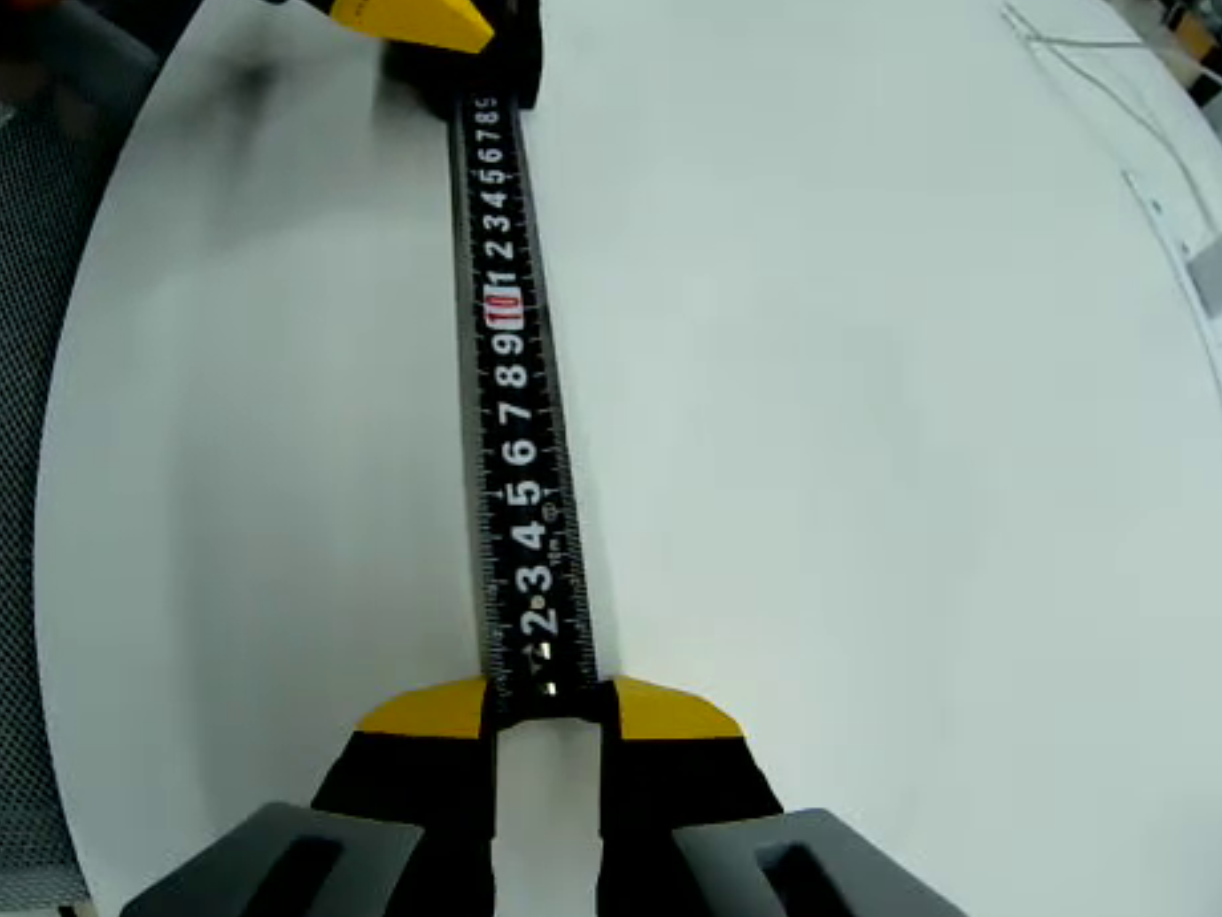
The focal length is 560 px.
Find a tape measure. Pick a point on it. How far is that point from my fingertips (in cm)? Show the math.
Where the fingertips would meet: pixel (566, 656), depth ≈ 12.5 cm
Tape measure: pixel (529, 567), depth ≈ 11.5 cm
Ahead = object depth - fingertip depth = 11.5 - 12.5 = -1.0 cm
Right of the fingertips ≈ -0.8 cm
Down from the fingertips ≈ -2.6 cm
Total distance = √(ahead² + right² + down²) = √((-1.0)² + (-0.8)² + (-2.6)²) = 2.9 cm
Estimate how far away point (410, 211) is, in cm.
16.8
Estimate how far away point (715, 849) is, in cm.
4.7
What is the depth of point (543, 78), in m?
0.185
